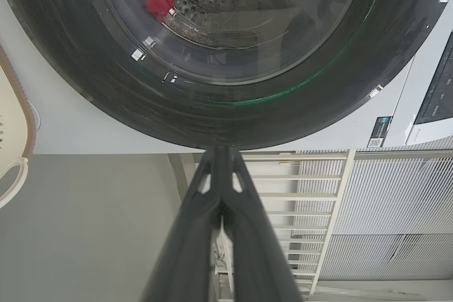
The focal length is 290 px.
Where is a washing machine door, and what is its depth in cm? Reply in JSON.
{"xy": [49, 19], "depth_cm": 32.3}
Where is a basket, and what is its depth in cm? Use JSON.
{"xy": [13, 78], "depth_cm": 42.1}
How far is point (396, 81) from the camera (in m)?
0.394
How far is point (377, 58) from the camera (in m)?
0.328
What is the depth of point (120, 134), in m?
0.485
